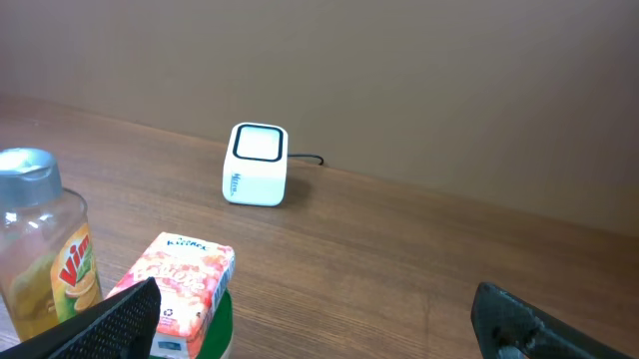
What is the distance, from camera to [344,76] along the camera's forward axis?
0.565m

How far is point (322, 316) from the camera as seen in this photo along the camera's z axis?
316 mm

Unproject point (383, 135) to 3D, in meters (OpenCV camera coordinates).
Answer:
(0.123, -0.079, 0.593)

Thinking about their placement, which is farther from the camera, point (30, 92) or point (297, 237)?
point (30, 92)

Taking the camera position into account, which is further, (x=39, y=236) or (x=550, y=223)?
(x=550, y=223)

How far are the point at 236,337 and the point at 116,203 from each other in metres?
0.268

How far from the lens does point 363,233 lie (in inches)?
17.78

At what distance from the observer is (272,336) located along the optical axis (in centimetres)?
28.7

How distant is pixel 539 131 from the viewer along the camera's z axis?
530 mm

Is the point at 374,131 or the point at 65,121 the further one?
the point at 65,121

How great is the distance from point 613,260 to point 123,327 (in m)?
0.645

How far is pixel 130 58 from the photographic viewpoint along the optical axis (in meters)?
0.647

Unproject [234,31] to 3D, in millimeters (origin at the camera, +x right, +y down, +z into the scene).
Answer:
(-147, -264, 577)

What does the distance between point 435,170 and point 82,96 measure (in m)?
0.766

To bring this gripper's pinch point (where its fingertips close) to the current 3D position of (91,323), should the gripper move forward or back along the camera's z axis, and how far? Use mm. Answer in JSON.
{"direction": "back", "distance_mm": 28}

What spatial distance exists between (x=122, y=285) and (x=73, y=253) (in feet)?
0.209

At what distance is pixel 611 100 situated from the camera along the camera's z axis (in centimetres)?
48.9

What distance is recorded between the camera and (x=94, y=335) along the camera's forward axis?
0.068 meters

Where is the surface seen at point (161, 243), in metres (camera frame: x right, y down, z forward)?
(-0.102, 0.043, 0.212)

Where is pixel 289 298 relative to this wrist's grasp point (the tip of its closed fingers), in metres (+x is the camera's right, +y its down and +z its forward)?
(-0.028, 0.088, 0.235)

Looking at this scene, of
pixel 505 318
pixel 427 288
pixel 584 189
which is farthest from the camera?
pixel 584 189

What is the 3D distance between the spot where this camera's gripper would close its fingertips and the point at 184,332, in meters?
0.103

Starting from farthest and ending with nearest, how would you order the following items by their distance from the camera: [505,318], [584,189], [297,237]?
[584,189]
[297,237]
[505,318]

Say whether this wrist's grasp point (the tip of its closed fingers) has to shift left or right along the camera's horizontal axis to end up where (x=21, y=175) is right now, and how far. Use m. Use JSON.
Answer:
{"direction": "left", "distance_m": 0.167}

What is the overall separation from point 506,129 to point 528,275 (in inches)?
9.68

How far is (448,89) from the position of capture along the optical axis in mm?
535

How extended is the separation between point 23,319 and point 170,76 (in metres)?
0.535
